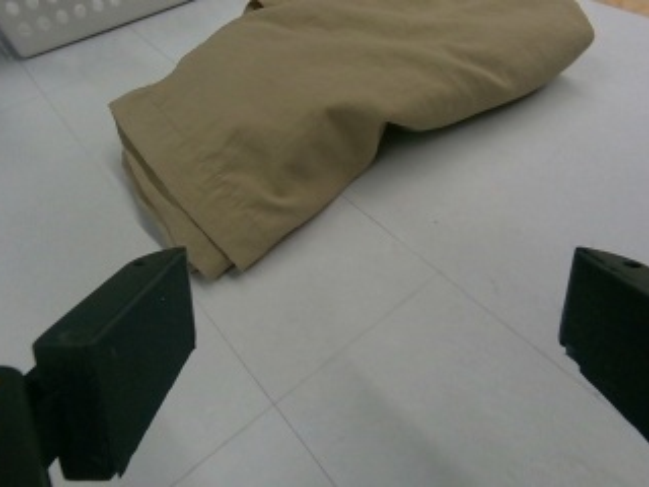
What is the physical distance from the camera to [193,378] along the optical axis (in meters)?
0.18

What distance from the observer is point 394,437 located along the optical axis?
15.8 centimetres

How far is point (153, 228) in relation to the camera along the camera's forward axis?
9.25 inches

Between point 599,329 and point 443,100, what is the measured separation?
167 mm

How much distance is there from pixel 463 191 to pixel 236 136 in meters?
0.12

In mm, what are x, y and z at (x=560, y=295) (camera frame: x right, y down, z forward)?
(104, 23, 190)

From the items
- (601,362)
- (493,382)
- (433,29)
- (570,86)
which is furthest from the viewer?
(570,86)

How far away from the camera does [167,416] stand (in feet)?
0.56

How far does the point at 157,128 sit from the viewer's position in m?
0.22

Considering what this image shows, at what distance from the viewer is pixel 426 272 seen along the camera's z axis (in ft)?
0.67

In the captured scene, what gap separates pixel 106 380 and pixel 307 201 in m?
0.15

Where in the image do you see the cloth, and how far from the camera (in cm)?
(333, 100), 20.3 cm

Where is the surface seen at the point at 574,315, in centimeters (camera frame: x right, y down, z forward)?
(5.2, 1.5, 8.9)

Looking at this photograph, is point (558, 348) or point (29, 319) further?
point (29, 319)

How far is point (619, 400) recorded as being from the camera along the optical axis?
0.08 meters

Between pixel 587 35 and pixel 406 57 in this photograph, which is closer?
pixel 406 57

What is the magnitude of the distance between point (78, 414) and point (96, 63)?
1.193 ft

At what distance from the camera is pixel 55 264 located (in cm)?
22.4
